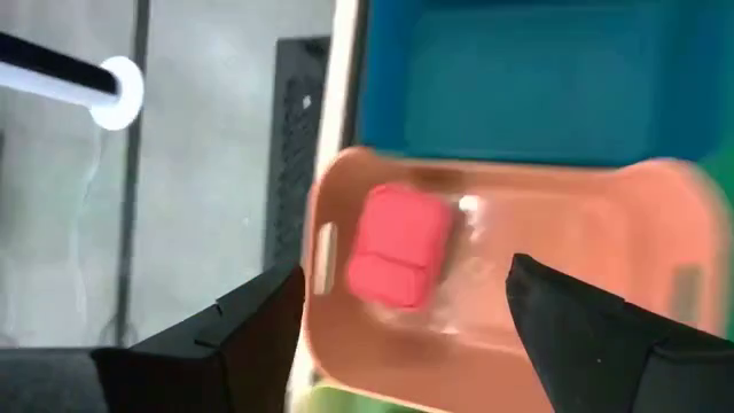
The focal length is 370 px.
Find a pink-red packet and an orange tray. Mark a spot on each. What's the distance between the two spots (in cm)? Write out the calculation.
Pink-red packet: pixel (396, 246), depth ≈ 18.8 cm
Orange tray: pixel (642, 246), depth ≈ 21.0 cm
Gap in the image plane ≈ 14.2 cm
Depth gap = 21.0 - 18.8 = 2.2 cm
Distance = √(gap in the image plane² + depth gap²) = √(14.2² + 2.2²) = 14.4 cm
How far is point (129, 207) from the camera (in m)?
1.160
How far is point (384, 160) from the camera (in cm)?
21.8
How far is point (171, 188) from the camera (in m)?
1.109
